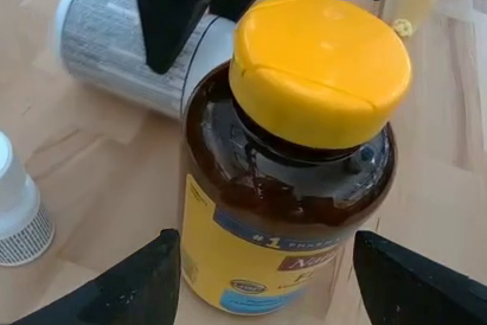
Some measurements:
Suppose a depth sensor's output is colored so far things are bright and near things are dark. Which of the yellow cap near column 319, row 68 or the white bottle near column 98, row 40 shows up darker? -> The yellow cap.
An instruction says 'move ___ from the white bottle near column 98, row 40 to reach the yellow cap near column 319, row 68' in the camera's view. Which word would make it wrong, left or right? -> Left.
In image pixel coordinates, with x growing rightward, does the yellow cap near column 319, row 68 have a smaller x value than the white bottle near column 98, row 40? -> No.
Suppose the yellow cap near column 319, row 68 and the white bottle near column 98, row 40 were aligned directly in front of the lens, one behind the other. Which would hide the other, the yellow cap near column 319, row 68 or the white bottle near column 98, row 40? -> The yellow cap.
